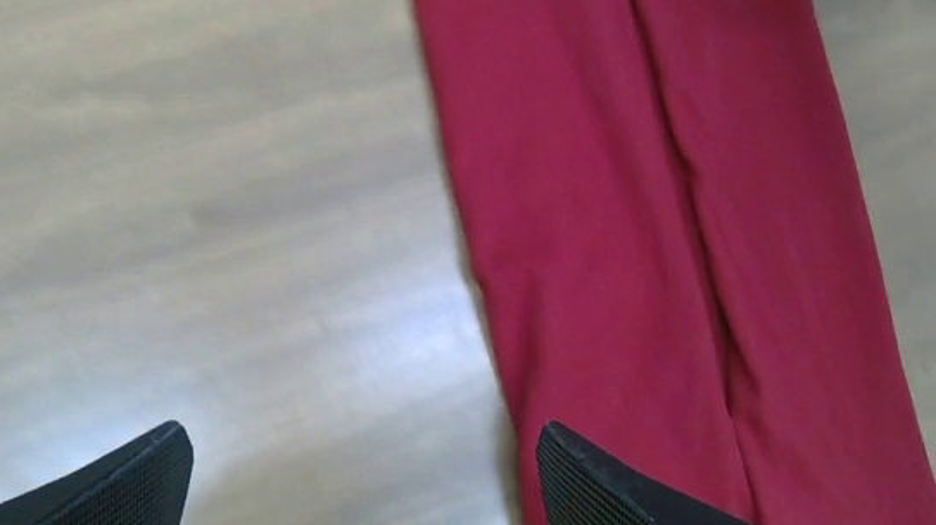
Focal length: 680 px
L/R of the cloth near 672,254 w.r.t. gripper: right
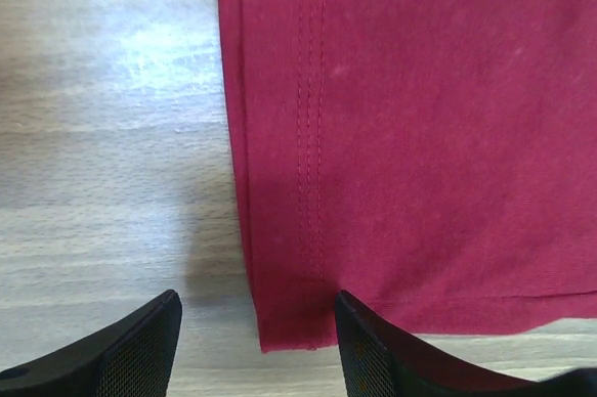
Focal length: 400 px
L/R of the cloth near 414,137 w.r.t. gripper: right
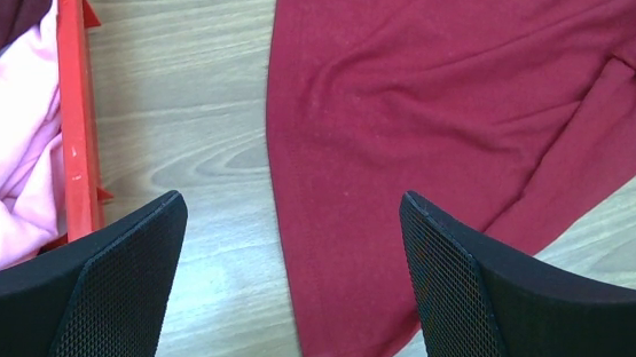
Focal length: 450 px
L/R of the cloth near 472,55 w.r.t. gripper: right
